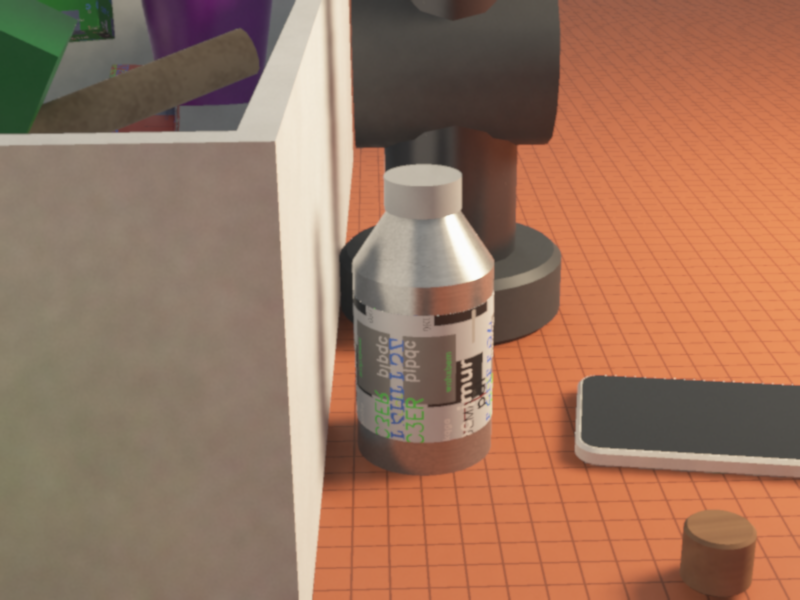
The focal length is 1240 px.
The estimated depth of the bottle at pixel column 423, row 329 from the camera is 18.6 inches.
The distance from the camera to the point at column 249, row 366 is 13.3 inches.
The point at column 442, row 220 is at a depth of 18.6 inches.
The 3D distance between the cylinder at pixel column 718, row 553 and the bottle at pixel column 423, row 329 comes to 5.3 inches.
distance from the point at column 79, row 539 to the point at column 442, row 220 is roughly 7.3 inches
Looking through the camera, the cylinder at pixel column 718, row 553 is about 16.2 inches away.
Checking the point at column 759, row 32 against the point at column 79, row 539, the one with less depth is the point at column 79, row 539.
